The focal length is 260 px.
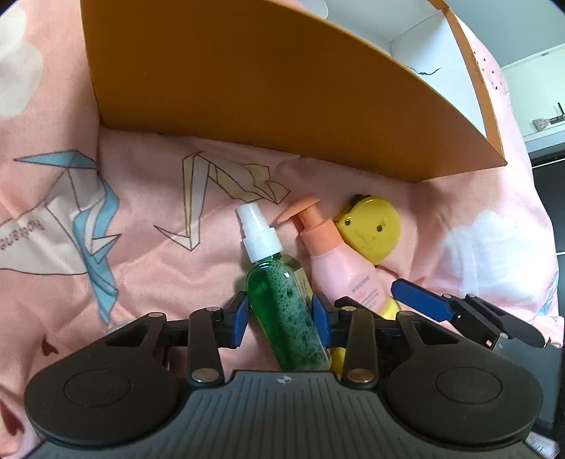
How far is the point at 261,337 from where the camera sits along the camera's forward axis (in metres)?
0.16

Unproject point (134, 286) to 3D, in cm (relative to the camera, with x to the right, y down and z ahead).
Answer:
(-8.7, 3.0, 13.3)

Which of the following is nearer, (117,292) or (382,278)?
(117,292)

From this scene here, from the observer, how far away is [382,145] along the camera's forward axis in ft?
0.56

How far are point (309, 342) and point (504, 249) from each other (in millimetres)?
233

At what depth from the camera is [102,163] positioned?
0.13 m

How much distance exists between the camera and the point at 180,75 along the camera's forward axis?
3.59 inches

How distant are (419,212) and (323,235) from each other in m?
0.14

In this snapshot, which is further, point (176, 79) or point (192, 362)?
point (176, 79)

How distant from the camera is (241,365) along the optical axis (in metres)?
0.15

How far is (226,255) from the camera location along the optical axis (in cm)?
15.8

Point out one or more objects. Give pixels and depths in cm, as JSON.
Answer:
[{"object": "pink bedsheet", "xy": [141, 219], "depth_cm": 13.6}, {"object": "green spray bottle", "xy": [283, 300], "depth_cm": 13.6}, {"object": "orange box", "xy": [247, 81], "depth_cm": 10.1}]

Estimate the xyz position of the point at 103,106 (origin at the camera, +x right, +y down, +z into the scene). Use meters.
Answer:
(-0.096, -0.068, 0.102)

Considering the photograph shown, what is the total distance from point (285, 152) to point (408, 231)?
145 mm

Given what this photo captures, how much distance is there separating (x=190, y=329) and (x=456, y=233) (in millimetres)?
243

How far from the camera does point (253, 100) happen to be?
11.8 cm

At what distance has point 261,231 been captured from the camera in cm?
15.0

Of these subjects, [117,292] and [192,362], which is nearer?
[192,362]
